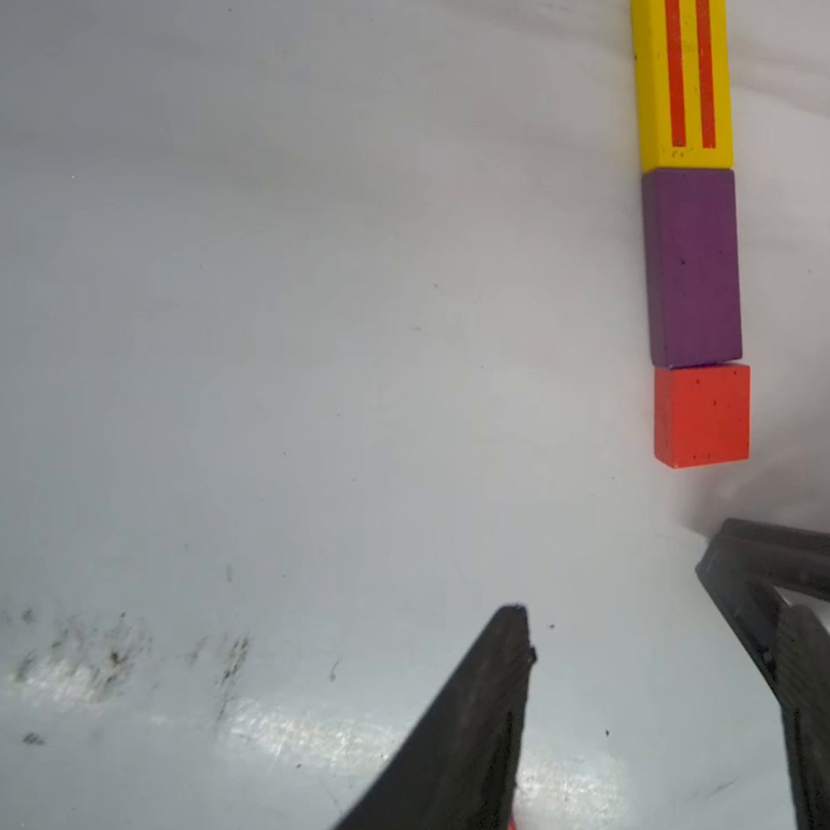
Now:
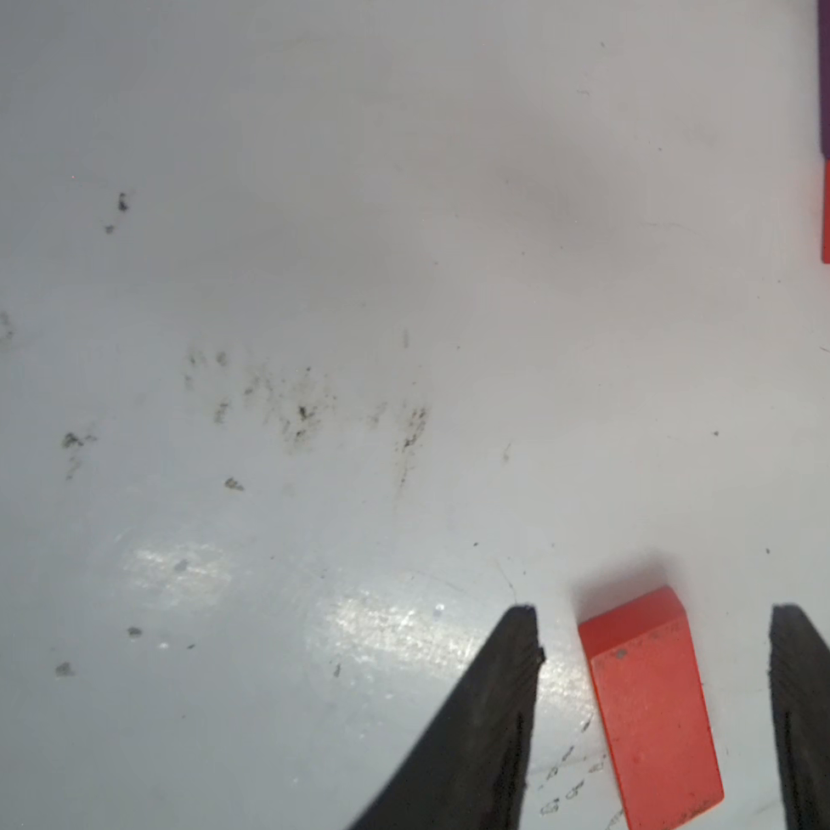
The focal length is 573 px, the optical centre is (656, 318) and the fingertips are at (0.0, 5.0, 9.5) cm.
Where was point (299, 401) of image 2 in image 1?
[111, 647]
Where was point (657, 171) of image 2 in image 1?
[492, 390]
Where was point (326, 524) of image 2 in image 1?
[135, 767]
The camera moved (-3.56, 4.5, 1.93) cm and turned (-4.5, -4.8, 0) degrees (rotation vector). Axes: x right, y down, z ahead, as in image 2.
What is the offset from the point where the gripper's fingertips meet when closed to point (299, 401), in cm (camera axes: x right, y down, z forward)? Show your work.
Match in image 1: (111, 647)
Lens distortion: small, but non-square pixels can throw off triangulation
Depth ≈ 13.5 cm
Right of the camera ≈ -8.4 cm
Down from the camera ≈ 1.8 cm
From the fingertips = (right, down, depth) - fingertips = (-8.4, 1.8, 13.5) - (0.0, 5.0, 9.5) = (-8.4, -3.2, 4.0) cm
Would the fingertips close on that exact spot? no
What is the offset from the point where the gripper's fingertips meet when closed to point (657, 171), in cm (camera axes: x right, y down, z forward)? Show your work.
Match in image 1: (492, 390)
Lens distortion: small, but non-square pixels can throw off triangulation
Depth ≈ 15.8 cm
Right of the camera ≈ 0.0 cm
Down from the camera ≈ -3.8 cm
From the fingertips = (right, down, depth) - fingertips = (0.0, -3.8, 15.8) - (0.0, 5.0, 9.5) = (0.0, -8.8, 6.3) cm
Would the fingertips close on that exact spot? no
